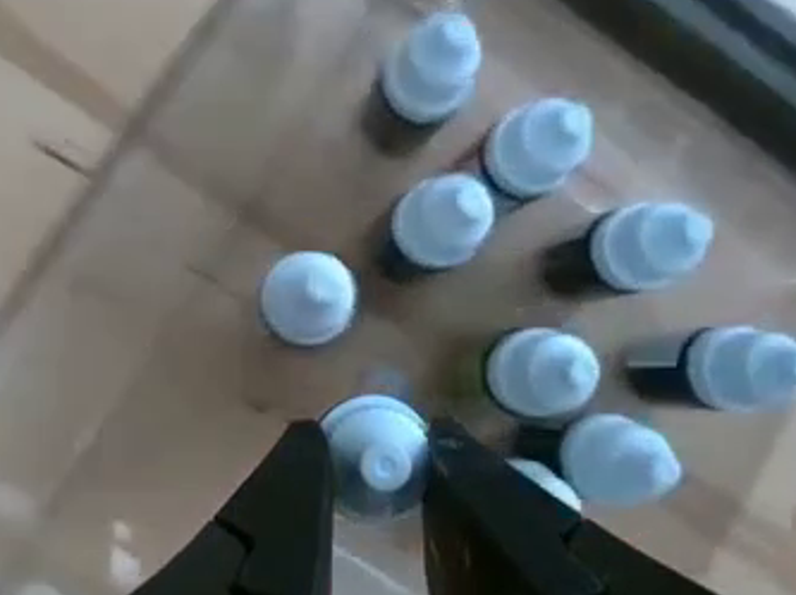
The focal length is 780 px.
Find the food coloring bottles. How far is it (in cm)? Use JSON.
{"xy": [546, 369], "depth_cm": 15.4}
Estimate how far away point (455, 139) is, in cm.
19.4
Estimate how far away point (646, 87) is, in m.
0.200
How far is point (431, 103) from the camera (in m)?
0.160
